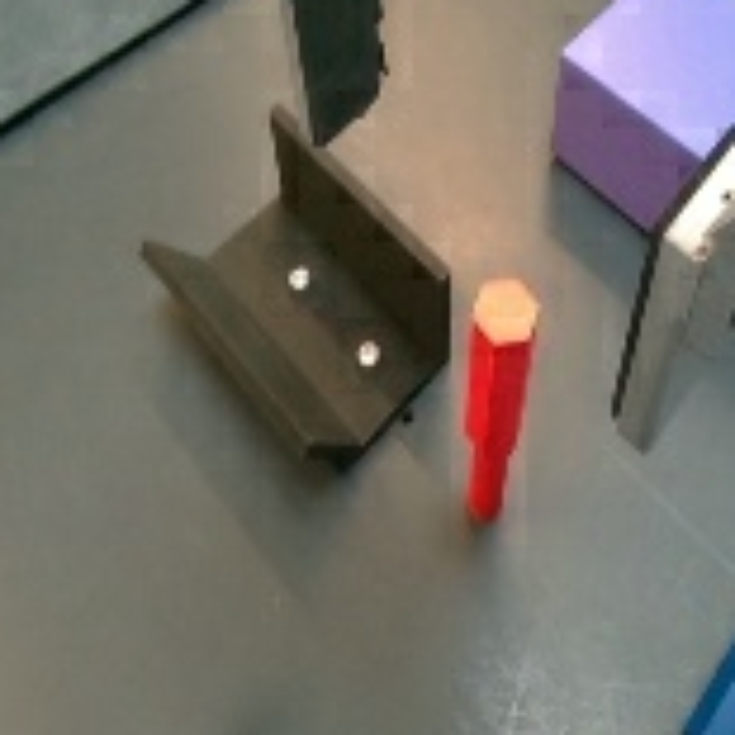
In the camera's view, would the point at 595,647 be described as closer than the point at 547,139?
Yes

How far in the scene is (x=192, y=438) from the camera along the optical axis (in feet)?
1.147

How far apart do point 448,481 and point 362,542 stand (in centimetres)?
4.4

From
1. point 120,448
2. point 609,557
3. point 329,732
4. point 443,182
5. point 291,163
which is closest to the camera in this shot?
point 329,732

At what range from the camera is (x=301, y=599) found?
310 millimetres

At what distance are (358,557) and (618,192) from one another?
7.98 inches

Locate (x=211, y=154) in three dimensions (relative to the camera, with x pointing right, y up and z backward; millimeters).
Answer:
(-88, 91, -436)

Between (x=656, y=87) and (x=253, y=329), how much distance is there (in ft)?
0.714

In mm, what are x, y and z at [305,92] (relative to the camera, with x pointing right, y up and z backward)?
(-13, 46, -169)

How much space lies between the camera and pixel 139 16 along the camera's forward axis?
47.9 cm

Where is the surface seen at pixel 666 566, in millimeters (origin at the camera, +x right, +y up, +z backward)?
(127, -64, -303)

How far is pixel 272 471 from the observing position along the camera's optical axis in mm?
339

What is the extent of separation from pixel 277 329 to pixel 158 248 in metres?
0.061

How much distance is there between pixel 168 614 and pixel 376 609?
3.39 inches

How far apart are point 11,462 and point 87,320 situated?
65mm

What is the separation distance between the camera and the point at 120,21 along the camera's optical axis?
47.5cm

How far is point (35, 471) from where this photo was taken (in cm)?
34.8

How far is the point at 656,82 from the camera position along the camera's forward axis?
36.0 cm

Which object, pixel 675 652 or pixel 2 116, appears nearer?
pixel 675 652

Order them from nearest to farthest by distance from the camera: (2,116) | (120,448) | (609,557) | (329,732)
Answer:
(329,732), (609,557), (120,448), (2,116)

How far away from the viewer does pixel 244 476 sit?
0.338 meters

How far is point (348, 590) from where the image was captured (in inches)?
12.21

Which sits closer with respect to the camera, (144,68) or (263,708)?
(263,708)
